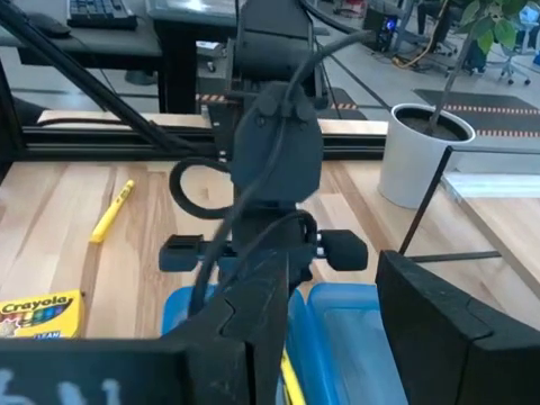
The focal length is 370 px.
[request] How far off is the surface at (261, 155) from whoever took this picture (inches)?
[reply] 9in
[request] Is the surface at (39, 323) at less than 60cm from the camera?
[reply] yep
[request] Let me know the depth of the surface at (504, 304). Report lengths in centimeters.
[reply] 45cm
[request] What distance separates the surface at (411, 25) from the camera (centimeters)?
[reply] 487cm
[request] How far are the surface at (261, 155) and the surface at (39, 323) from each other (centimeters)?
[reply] 27cm
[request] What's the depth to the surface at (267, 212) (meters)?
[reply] 0.27m
